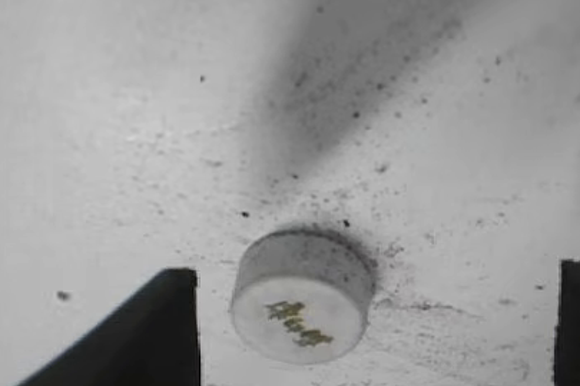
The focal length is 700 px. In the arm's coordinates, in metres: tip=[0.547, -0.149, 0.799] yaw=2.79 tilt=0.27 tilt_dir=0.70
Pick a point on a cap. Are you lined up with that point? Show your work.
Cap: pixel (301, 295)
Spot straight below the gripper: (395, 222)
Offset right in the image ≈ -0.017 m
Offset up in the image ≈ -0.012 m
Image right, in the arm's axes = (cos(yaw), sin(yaw)) = (cos(2.79), sin(2.79)) = (-0.939, 0.344)
Image up, in the arm's axes = (-sin(yaw), cos(yaw)) = (-0.344, -0.939)
Move = offset right × image right + offset up × image up = -0.017 × (-0.939, 0.344) + (-0.012) × (-0.344, -0.939) = (0.020, 0.005) m
Goal = tip + move = (0.547, -0.149) + (0.020, 0.005) = (0.567, -0.144) m
Distance to move = √(0.020² + 0.005²) = 0.021 m
Lined up (within 0.02 m)? 0.021 ≥ 0.02, so no
